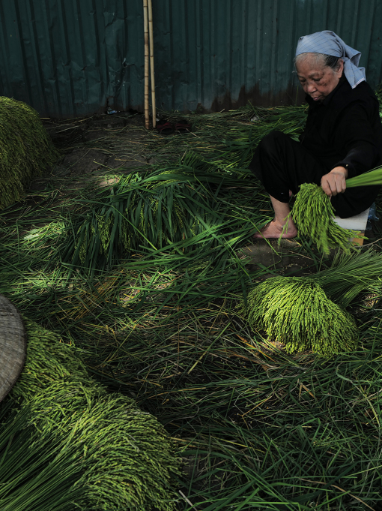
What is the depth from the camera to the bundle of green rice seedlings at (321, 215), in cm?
212.3
